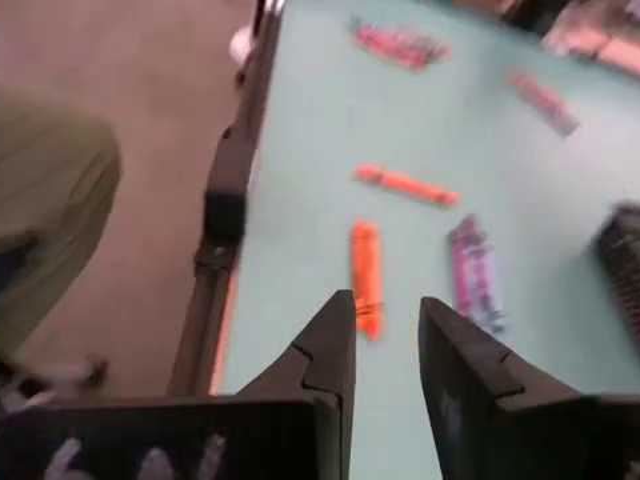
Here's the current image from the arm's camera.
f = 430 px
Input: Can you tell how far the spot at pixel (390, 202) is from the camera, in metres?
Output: 0.353 m
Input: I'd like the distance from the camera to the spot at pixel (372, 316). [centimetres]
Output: 27.3 cm
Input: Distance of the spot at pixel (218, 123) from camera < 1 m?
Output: no
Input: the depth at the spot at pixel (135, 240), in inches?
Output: 46.6 in
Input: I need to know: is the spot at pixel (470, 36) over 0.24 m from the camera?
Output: yes
